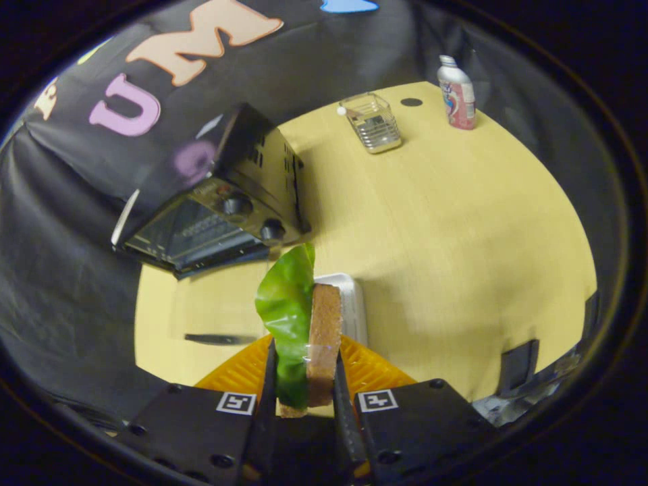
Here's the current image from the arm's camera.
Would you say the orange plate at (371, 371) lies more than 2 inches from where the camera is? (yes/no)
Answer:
Yes
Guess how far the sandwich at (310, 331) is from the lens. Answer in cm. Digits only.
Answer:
10.3
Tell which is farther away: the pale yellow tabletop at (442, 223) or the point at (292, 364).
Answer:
pale yellow tabletop at (442, 223)
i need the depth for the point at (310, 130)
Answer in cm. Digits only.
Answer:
53.2
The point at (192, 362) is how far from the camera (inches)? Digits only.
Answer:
13.0
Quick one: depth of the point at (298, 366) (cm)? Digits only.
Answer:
9.7
